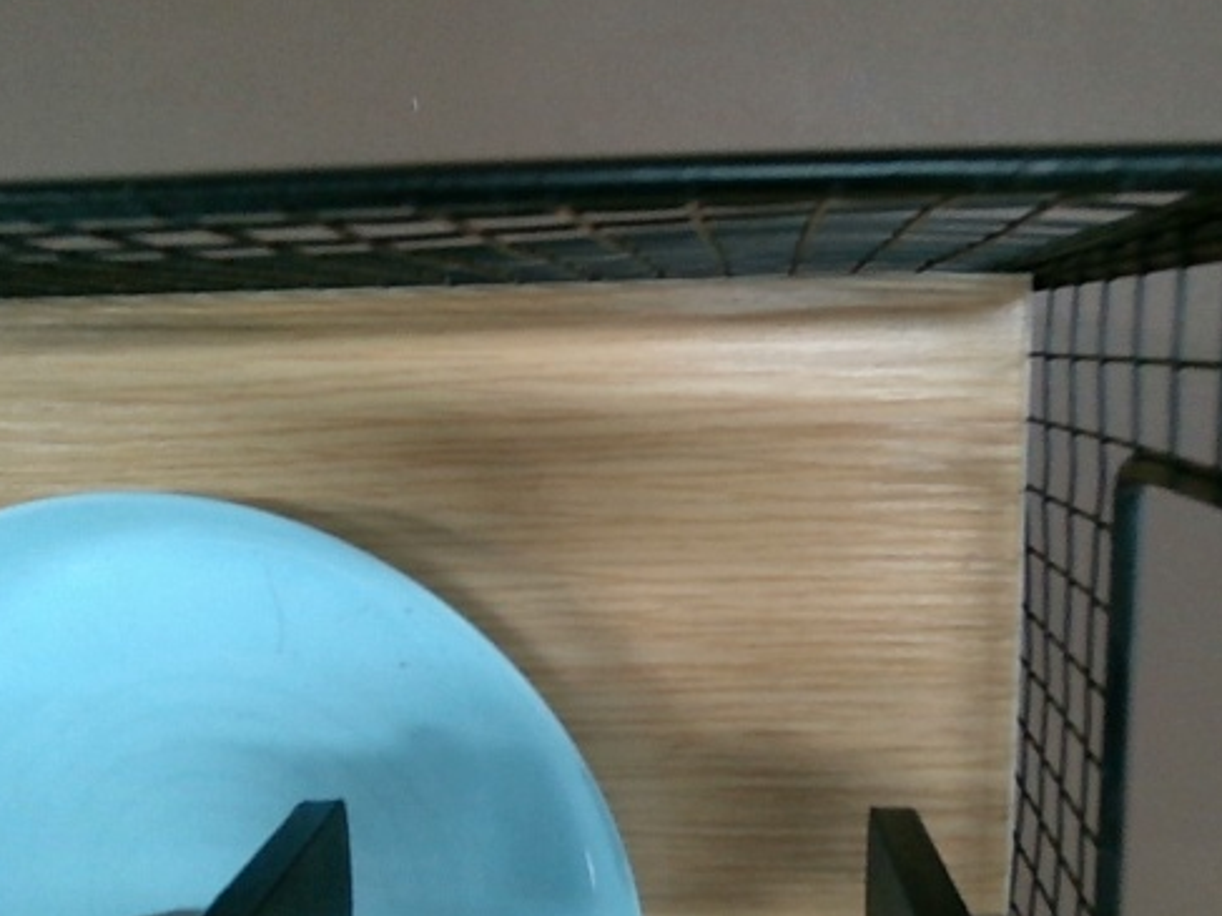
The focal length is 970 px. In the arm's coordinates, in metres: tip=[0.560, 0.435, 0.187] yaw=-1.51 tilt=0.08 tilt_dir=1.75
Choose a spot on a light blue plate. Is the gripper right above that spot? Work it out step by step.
Light blue plate: at (119, 681)
Spot straight below the gripper: (640, 756)
Offset right in the picture ≈ -0.105 m
Offset up in the picture ≈ 0.017 m
Picture right, in the arm's axes = (cos(yaw), sin(yaw)) = (cos(-1.51), sin(-1.51)) = (0.061, -0.998)
Picture up, in the arm's axes = (-sin(yaw), cos(yaw)) = (0.998, 0.061)
Move = offset right × picture right + offset up × picture up = -0.105 × (0.061, -0.998) + 0.017 × (0.998, 0.061) = (0.011, 0.106) m
Target = tip + move = (0.560, 0.435) + (0.011, 0.106) = (0.571, 0.541) m
Length of the move = √(0.011² + 0.106²) = 0.107 m
Lined up (within 0.02 m)? 0.107 ≥ 0.02, so no
